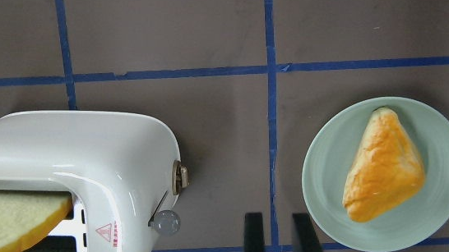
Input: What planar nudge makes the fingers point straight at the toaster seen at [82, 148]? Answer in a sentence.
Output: Aiming the tool tip at the toaster seen at [82, 148] without moving forward requires 15.5 cm left and 0.0 cm up.
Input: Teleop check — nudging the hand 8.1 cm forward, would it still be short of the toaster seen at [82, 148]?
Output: Yes
